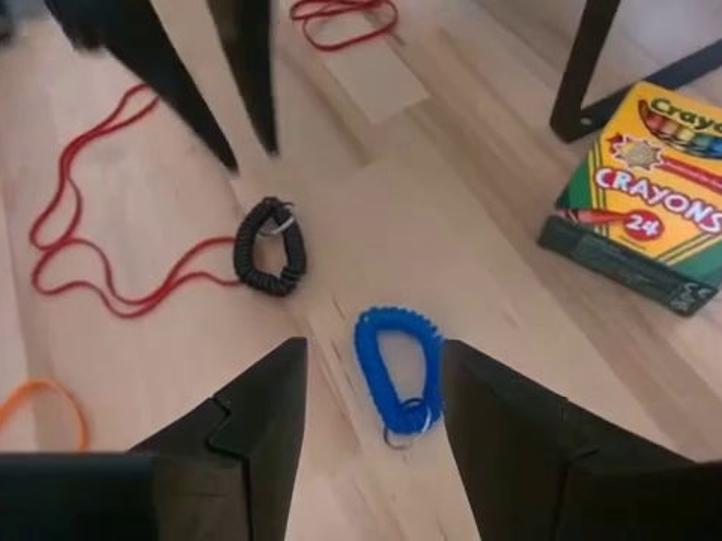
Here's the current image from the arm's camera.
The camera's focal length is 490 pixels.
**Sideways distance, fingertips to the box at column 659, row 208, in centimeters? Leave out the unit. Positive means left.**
-12.9

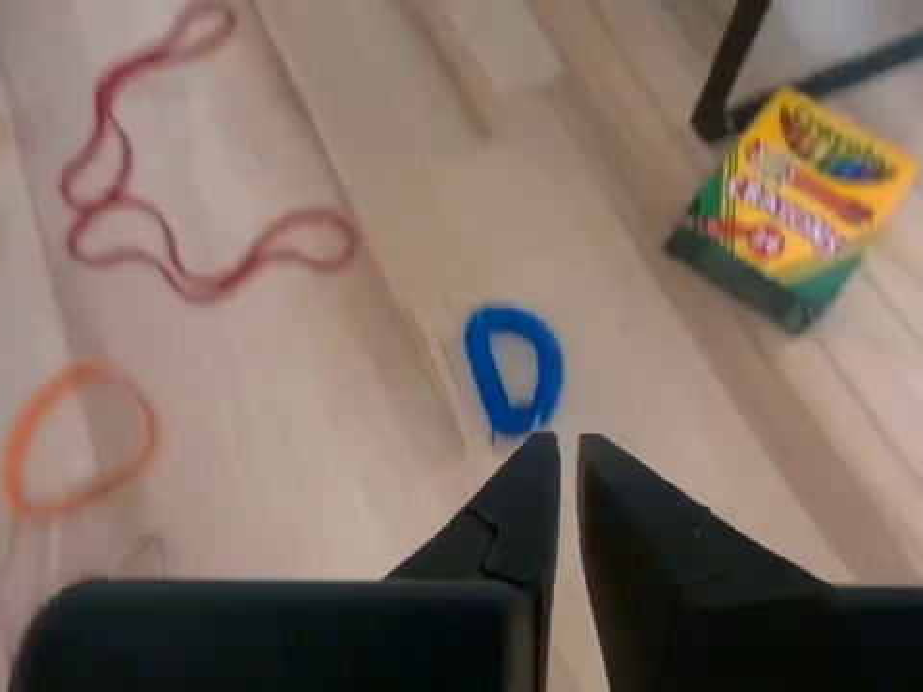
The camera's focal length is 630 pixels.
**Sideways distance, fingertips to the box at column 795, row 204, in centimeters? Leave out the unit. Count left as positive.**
-11.0

